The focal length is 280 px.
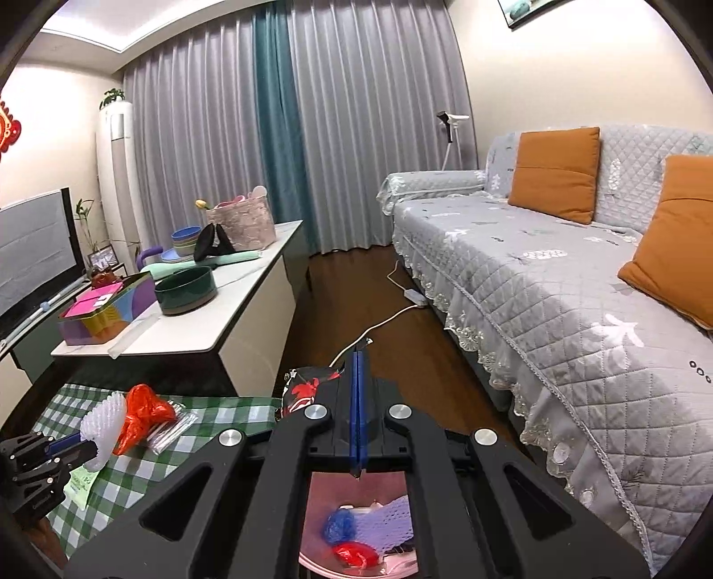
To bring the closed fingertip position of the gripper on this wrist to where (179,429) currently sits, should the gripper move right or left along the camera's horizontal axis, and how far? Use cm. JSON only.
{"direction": "left", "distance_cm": 27.5}

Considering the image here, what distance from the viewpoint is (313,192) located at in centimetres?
202.5

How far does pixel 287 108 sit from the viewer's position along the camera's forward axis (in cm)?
170.8

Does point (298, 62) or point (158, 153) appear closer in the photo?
point (298, 62)

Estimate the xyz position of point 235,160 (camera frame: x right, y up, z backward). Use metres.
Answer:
(-0.961, 1.052, -1.850)

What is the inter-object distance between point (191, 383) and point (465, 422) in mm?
642

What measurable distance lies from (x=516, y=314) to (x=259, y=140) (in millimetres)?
2101

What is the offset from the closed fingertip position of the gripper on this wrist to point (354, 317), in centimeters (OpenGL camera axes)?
(-1.1, -7.7, -109.7)

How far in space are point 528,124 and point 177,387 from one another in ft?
6.124

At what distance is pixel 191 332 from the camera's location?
400mm

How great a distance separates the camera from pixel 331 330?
3.773 feet

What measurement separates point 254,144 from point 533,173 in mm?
1911

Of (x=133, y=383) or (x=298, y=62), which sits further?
(x=298, y=62)

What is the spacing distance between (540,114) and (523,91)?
0.227 metres

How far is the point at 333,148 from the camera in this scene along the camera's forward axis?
1.904 metres

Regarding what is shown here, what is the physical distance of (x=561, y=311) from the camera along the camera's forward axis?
1.087 feet

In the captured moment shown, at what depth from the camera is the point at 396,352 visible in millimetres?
948

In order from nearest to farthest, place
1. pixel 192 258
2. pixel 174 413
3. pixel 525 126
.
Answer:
pixel 174 413
pixel 192 258
pixel 525 126

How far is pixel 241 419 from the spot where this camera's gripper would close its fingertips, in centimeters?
31.4

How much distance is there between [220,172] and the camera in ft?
6.146

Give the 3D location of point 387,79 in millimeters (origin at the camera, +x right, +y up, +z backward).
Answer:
(249, 1692, -1686)

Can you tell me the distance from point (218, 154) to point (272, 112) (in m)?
0.565

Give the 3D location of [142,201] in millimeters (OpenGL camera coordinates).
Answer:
(-1901, 812, -1790)

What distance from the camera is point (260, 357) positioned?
55.3 centimetres

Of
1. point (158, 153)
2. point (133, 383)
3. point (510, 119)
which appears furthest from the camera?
point (158, 153)

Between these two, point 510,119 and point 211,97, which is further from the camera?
point 211,97

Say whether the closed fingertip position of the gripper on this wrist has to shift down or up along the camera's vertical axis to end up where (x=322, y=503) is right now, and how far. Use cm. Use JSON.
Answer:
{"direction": "down", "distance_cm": 32.5}
